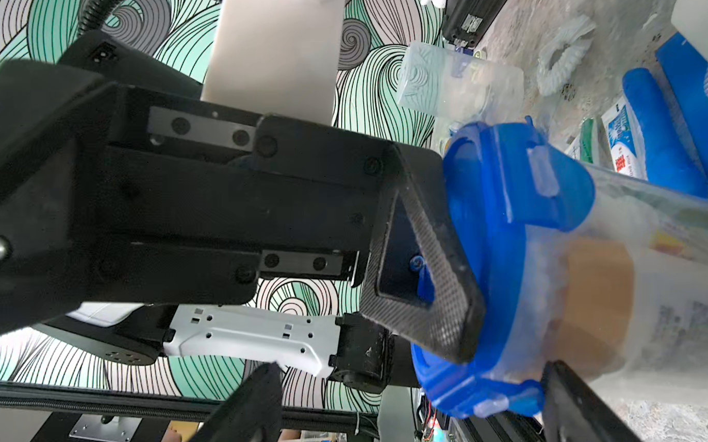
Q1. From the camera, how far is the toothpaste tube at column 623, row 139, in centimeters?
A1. Around 20.6 cm.

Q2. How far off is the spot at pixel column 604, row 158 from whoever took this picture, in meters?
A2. Somewhere near 0.227 m.

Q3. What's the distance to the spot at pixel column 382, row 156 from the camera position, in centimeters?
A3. 14.2 cm from the camera.

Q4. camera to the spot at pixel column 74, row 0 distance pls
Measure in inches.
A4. 29.4 in, roughly.

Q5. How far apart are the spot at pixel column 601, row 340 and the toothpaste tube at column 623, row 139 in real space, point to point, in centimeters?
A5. It comes to 18.7 cm.

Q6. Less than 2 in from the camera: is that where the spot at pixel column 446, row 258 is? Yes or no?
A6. no

